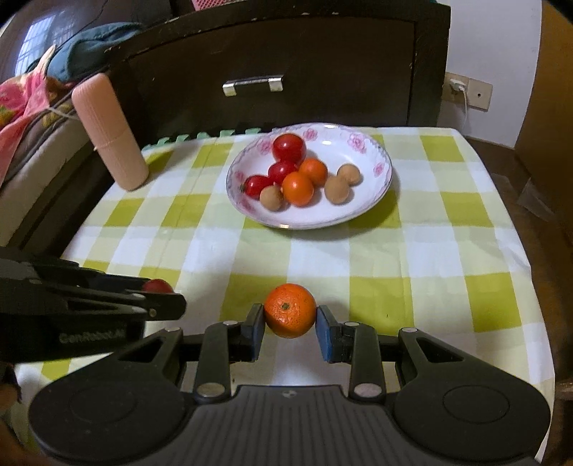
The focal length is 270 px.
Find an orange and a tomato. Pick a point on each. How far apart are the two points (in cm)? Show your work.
Orange: pixel (289, 306), depth ~ 13.7 cm
Tomato: pixel (289, 146), depth ~ 29.3 cm
Difference across the image ~ 14.8 cm
Depth difference = 29.3 - 13.7 = 15.6 cm
Straight-line distance = sqrt(difference across the image**2 + depth difference**2) = sqrt(14.8**2 + 15.6**2) = 21.5 cm
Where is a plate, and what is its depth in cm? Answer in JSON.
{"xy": [335, 144], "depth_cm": 32.6}
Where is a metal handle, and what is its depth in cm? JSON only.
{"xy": [259, 83], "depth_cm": 32.5}
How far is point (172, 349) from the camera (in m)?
0.073
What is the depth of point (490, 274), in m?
0.203
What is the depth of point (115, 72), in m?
0.329
